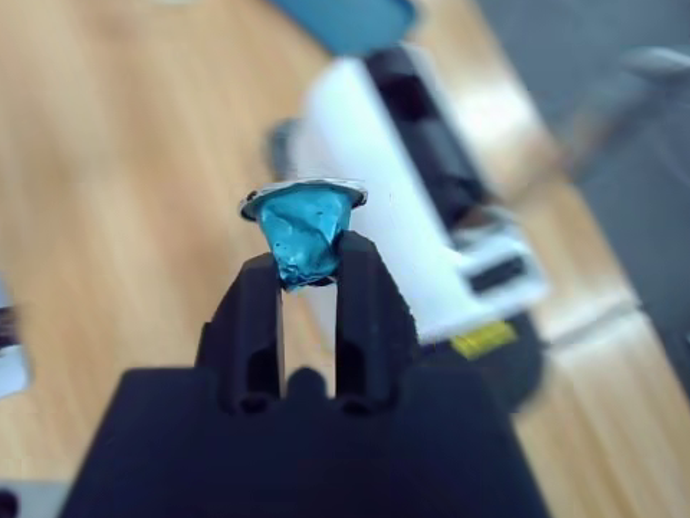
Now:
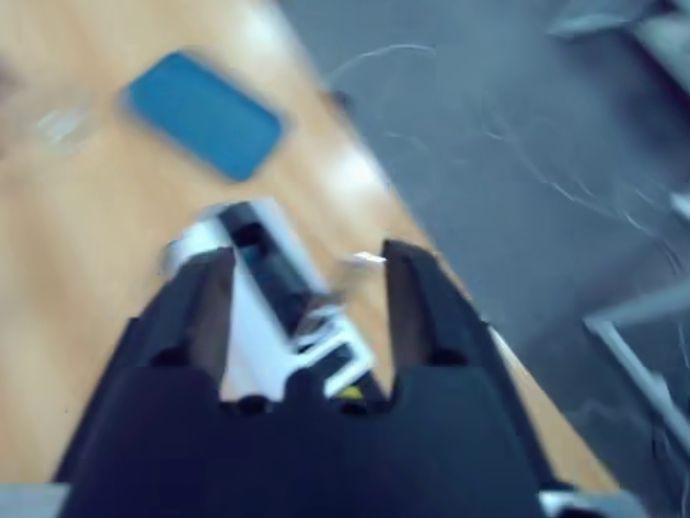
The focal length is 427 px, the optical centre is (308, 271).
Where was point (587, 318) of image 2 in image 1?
out of view
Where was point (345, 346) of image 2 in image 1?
[520, 258]
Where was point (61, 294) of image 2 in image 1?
[159, 157]
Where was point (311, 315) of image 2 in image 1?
[478, 210]
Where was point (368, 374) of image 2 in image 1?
[521, 308]
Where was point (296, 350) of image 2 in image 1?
[456, 245]
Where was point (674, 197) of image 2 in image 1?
out of view
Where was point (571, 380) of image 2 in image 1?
hidden
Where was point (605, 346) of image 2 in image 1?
out of view
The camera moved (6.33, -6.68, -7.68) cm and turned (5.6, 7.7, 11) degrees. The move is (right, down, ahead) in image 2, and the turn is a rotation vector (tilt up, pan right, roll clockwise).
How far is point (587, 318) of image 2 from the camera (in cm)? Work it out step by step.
Match in image 1: out of view, so can't triangulate
Depth ≈ 172.7 cm
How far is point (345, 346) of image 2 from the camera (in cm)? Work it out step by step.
Match in image 1: (520, 258)
Lens distortion: small
Without the rotation = (520, 258) rotated by (-5.6, -7.7, -11) degrees = (450, 266)
Disparity in x = 450 − 345 = 105 px
Pixels from centre = 450 − 308 = 142 px
Depth = (focal length × move right − pixels from centre × move ahead) ÷ disparity = (427 × 6.33 − 142 × (-7.68)) ÷ 105 = (2702.91 − (-1090.56)) ÷ 105 = 3793.47 ÷ 105 = 36.1 cm
